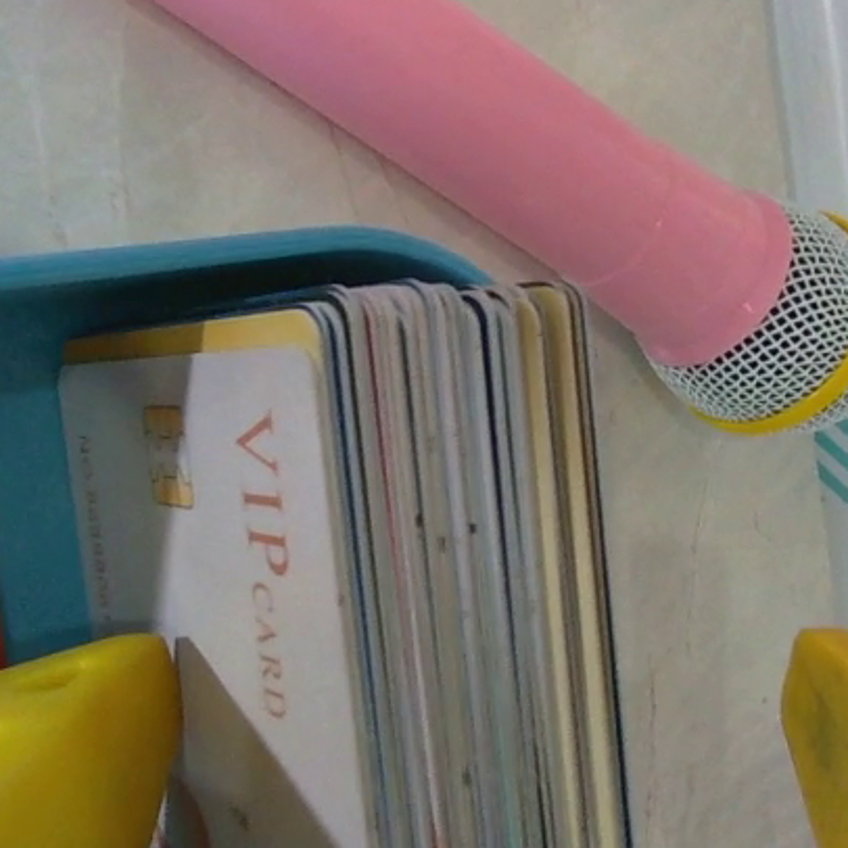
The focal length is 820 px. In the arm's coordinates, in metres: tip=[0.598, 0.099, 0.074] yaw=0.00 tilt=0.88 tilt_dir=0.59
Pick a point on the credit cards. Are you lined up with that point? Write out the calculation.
Credit cards: at (437, 579)
Spot straight below the gripper: (482, 682)
Gap right in the image ~ -0.012 m
Gap up in the image ~ 0.015 m
Image right, in the arm's axes = (cos(yaw), sin(yaw)) = (cos(0.00), sin(0.00)) = (1.000, 0.000)
Image up, in the arm's axes = (-sin(yaw), cos(yaw)) = (0.000, 1.000)
Move = gap right * image right + gap up * image up = -0.012 * (1.000, 0.000) + 0.015 * (0.000, 1.000) = (-0.012, 0.015) m
Goal = tip + move = (0.598, 0.099) + (-0.012, 0.015) = (0.586, 0.114) m
Distance to move = sqrt((-0.012)**2 + 0.015**2) = 0.019 m
Lined up (within 0.02 m)? 0.019 < 0.02, so yes
